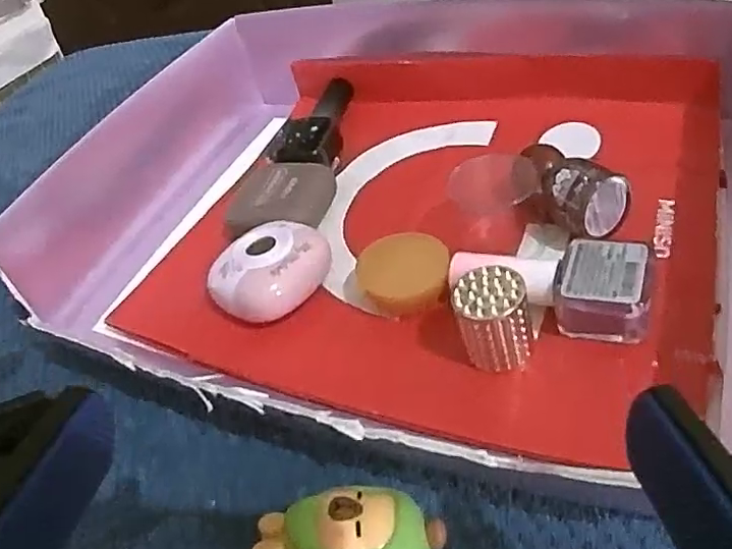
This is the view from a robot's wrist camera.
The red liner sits 30 centimeters from the camera.
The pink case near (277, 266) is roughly 5 centimeters across.
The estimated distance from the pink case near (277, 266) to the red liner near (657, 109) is 21 centimeters.
